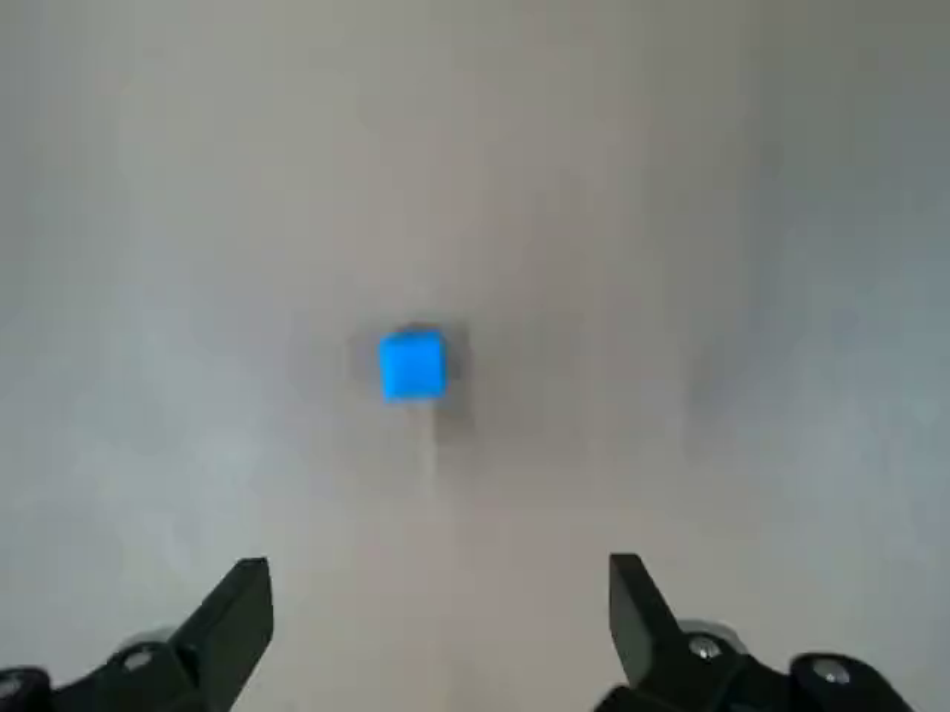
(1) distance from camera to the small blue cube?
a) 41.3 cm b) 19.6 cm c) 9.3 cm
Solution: b
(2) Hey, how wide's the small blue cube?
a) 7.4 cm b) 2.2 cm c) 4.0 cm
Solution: b
